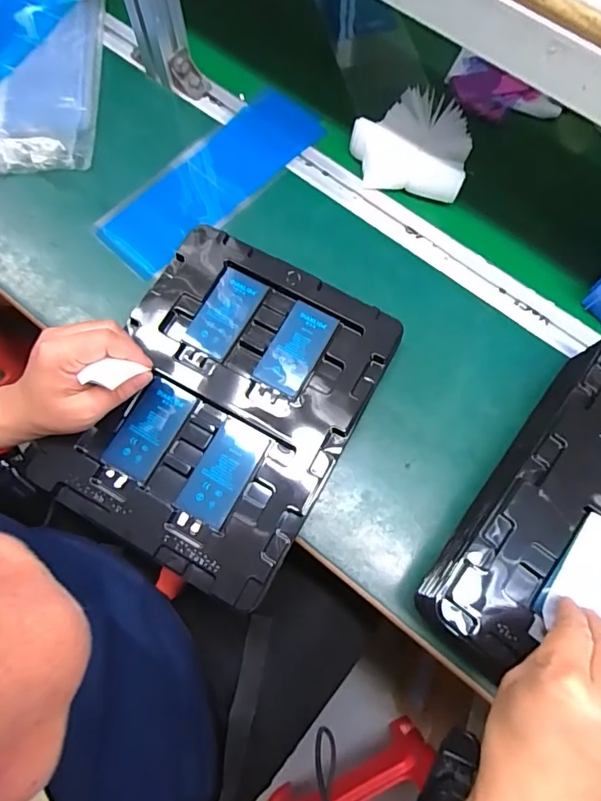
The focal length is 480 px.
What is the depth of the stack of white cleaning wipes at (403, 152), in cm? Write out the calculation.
Endpoints: (349, 144), (472, 144)
True span ≈ 13.1 cm
Span in pixels = 472 - 349 = 123 px
Depth = focal length × true span / span in pixels = 480 × 13.1 / 123 = 51.1 cm
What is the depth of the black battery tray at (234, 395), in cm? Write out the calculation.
Endpoints: (286, 262), (128, 546)
True span ≈ 27.7 cm
Span in pixels = √((286 - 128)² + (546 - 262)²) = 325 px
Depth = focal length × true span / span in pixels = 480 × 27.7 / 325 = 40.9 cm
